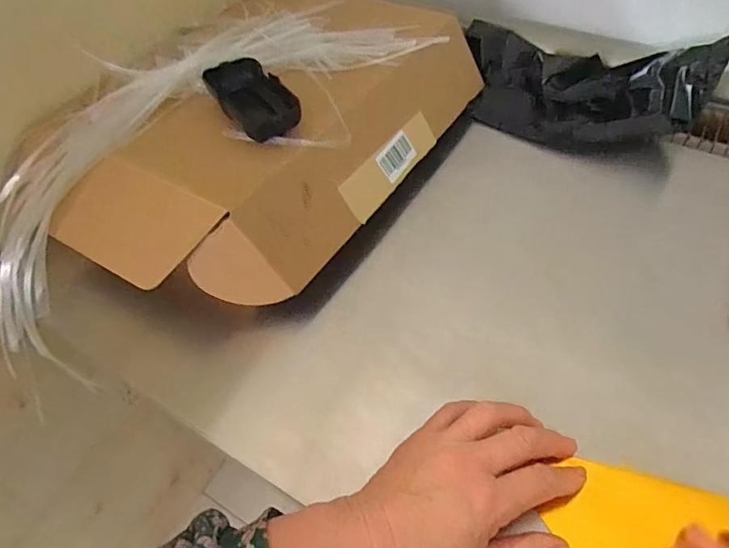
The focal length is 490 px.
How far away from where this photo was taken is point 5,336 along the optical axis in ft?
1.563

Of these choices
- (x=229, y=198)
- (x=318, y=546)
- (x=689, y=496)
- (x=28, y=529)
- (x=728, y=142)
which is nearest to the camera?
(x=318, y=546)

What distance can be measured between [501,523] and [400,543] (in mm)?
58

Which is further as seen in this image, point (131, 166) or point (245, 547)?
point (131, 166)

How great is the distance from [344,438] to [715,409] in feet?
0.866

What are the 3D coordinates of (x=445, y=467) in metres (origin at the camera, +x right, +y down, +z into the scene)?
(0.048, 0.114, 0.284)

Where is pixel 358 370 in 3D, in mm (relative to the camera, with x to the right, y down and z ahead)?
(-4, 74, 375)

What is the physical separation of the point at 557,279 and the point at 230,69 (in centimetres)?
34.7

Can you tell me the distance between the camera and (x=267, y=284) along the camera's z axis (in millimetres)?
397

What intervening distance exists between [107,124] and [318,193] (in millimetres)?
190

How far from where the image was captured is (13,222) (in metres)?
0.429

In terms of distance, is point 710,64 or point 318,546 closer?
point 318,546

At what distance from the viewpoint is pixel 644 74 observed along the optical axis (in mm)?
514

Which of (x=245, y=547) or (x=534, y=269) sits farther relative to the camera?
(x=534, y=269)

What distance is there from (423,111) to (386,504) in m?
0.369

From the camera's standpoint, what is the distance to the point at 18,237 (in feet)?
1.398

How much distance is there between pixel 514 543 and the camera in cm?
27.3

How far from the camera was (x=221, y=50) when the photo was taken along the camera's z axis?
467mm

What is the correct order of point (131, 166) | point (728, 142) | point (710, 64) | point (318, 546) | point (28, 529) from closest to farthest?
point (318, 546) < point (131, 166) < point (710, 64) < point (728, 142) < point (28, 529)

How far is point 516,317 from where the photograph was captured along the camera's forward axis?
39.3 centimetres

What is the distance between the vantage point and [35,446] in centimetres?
63.0

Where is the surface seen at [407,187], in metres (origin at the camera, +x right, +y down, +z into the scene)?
(0.043, -0.085, 0.487)
